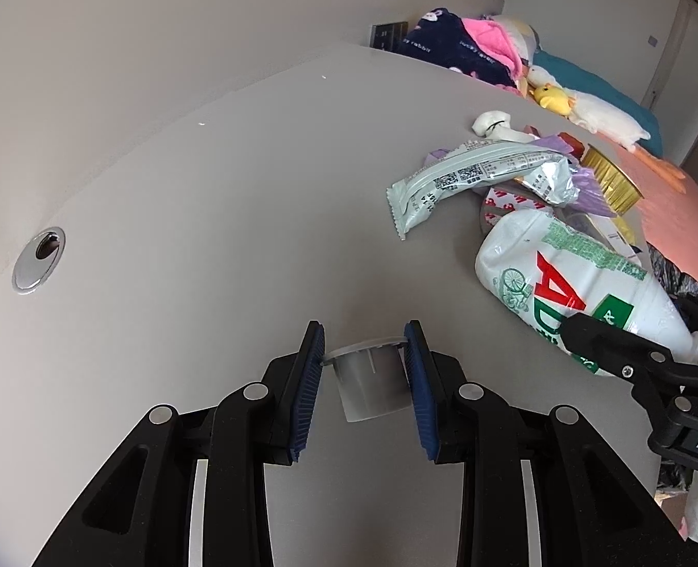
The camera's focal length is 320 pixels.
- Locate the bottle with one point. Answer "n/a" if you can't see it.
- 561,268
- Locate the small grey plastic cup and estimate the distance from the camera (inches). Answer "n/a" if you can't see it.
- 369,384, 4.0 in
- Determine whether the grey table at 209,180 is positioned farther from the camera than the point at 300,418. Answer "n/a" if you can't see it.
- Yes.
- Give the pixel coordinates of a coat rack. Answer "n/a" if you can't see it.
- n/a
